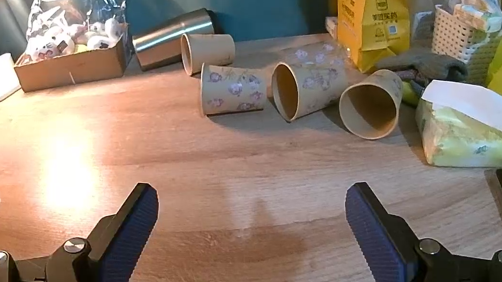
Would moving the printed cup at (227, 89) rightward in the camera view bring it horizontally closer to the yellow pouch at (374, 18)?
A) yes B) no
Answer:
A
Pushing it toward the image centre, which direction does the yellow pouch go: left or right?
A) left B) right
Answer:
A
